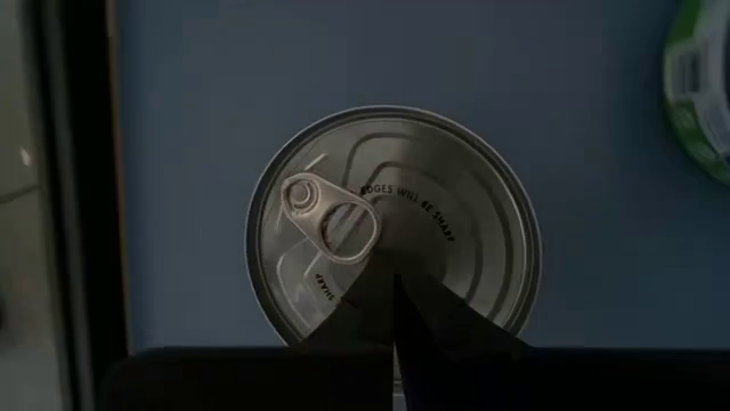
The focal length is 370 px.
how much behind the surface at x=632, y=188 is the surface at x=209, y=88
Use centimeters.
Approx. 2 cm
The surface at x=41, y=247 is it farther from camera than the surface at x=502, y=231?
Yes
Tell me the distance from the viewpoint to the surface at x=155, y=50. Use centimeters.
Approx. 13 cm
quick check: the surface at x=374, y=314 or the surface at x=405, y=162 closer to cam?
The surface at x=374, y=314
